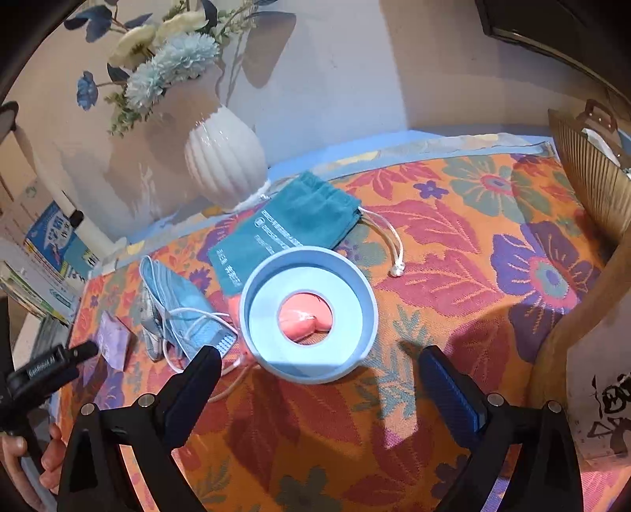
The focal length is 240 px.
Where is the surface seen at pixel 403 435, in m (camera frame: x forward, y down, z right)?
(0.093, 0.074, 0.040)

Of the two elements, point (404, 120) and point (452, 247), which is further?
point (404, 120)

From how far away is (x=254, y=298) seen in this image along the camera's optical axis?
0.123 metres

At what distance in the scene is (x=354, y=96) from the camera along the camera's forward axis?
26.3 cm

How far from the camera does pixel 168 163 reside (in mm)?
315

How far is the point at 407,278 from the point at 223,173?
208 millimetres

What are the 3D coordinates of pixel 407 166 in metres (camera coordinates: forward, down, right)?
(0.216, -0.115, 0.090)

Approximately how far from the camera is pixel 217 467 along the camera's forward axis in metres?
0.102

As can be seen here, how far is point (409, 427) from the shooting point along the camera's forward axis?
0.094 meters

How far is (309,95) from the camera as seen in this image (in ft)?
0.855

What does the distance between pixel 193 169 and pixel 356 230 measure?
191mm

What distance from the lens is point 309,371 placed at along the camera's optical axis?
11.2 cm

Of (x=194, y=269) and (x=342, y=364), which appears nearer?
(x=342, y=364)

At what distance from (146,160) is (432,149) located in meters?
0.435

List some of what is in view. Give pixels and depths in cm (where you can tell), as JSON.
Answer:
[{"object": "face mask", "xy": [178, 299], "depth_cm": 15.1}, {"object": "light blue ring", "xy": [308, 315]}]

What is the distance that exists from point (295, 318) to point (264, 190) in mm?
196

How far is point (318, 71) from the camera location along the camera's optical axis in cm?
23.4

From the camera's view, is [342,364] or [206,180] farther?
[206,180]
